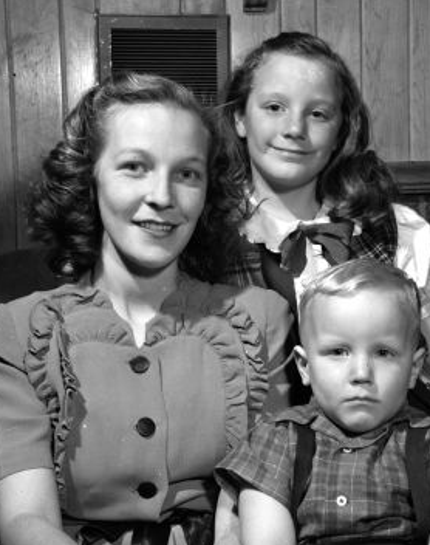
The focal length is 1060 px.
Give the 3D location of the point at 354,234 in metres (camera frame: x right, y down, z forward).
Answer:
(0.29, -0.08, 2.23)

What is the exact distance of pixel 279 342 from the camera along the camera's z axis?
1797mm

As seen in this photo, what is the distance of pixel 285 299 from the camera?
197 cm

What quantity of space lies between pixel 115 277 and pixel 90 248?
8 cm

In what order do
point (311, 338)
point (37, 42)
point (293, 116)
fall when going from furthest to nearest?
point (37, 42) > point (293, 116) > point (311, 338)

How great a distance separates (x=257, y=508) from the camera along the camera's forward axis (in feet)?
4.98

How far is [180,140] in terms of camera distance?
1.67 m

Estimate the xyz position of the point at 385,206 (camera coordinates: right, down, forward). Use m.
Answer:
(0.37, -0.14, 2.28)

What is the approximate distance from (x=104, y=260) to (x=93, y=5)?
3.67 ft

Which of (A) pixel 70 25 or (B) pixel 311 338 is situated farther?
(A) pixel 70 25

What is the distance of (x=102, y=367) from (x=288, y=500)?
35cm

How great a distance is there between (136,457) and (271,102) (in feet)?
3.07

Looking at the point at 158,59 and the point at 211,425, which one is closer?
the point at 211,425

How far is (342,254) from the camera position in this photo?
215 centimetres

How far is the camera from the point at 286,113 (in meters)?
2.22

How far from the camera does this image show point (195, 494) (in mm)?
1637

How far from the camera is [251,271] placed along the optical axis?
2.14 metres

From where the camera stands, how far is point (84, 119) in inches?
69.6

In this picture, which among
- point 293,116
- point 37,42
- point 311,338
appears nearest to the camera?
point 311,338

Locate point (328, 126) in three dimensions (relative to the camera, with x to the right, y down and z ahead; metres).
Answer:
(0.24, -0.31, 2.26)

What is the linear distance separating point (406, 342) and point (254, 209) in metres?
0.76

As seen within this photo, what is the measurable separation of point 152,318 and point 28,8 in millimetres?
1229
